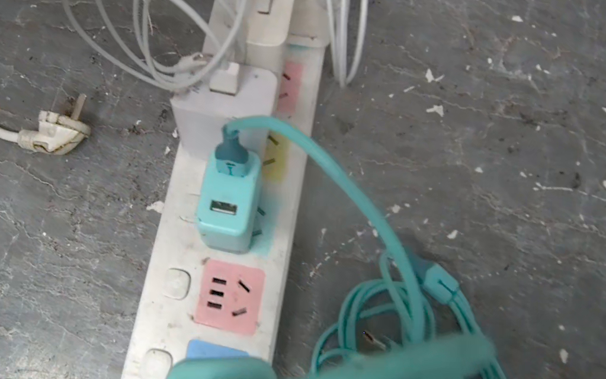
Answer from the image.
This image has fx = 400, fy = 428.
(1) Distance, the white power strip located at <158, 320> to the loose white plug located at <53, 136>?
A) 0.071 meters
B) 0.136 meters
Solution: B
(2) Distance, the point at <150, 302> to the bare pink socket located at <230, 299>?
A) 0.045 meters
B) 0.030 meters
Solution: A
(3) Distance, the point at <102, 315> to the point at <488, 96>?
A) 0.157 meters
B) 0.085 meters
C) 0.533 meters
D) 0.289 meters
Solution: D
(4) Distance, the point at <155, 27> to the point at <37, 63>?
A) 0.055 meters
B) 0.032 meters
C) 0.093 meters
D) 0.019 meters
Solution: C
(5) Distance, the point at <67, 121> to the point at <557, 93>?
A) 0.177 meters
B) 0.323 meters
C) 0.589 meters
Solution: B
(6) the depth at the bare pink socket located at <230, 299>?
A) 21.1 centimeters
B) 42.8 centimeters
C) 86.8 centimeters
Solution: A
